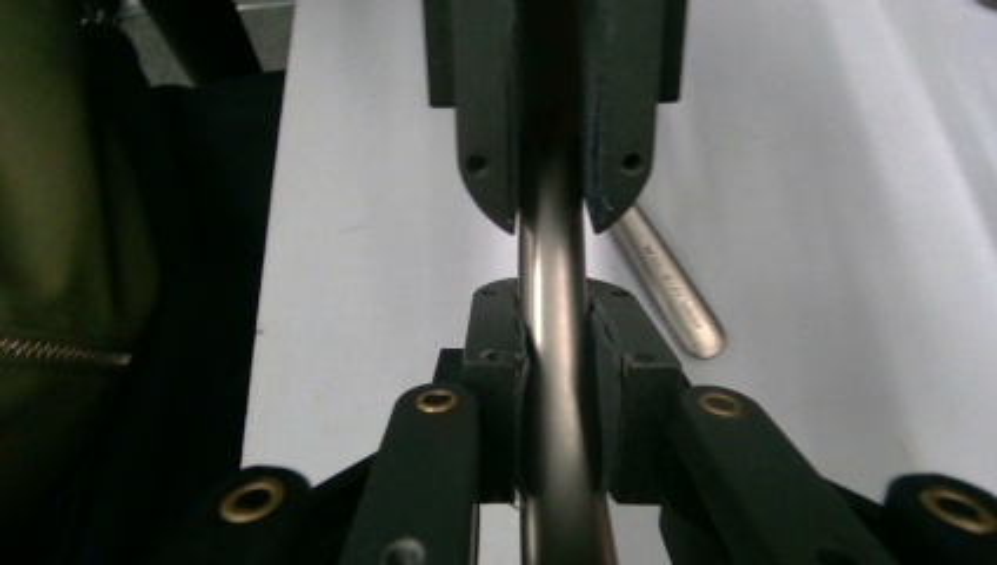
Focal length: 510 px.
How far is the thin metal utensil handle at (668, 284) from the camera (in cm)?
16.5
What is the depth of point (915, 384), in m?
0.14
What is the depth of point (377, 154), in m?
0.18
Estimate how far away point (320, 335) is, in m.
0.16
